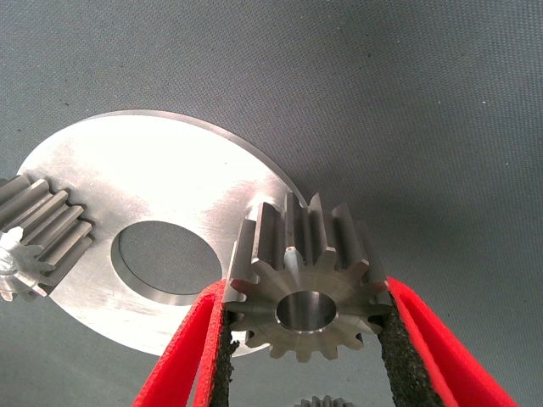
**In this image, which is closer: point (433, 149) or the planetary gear located at (305, 280)? Answer in a sentence.**
The planetary gear located at (305, 280) is the nearer one.

**Does point (340, 115) appear deeper in the image than point (445, 275)? Reply YES or NO.**
NO.

**Depth estimate for point (17, 29), please. Roughly is fine. Answer in a sentence.**
I'd say 108 millimeters.

**Estimate the real-world distance between point (136, 176) and the planetary gear located at (305, 280). Roughly is fine. Tell me briefly.**
approx 84 millimeters

**Estimate the camera's range to point (170, 205). Roughly is fine. Answer in a sentence.**
It's roughly 131 millimeters from the lens.

**From where this photo was taken, how far away is point (445, 259)? Roughly is fine. Tell me briefly.**
142 millimeters, roughly.

**Is the separation between point (136, 176) and the camera under 200 millimeters? Reply YES or NO.**
YES.

**How far does point (433, 149) sit from point (445, 275)? Roughly is fine. Tell me briefly.**
Estimated: 63 millimeters.

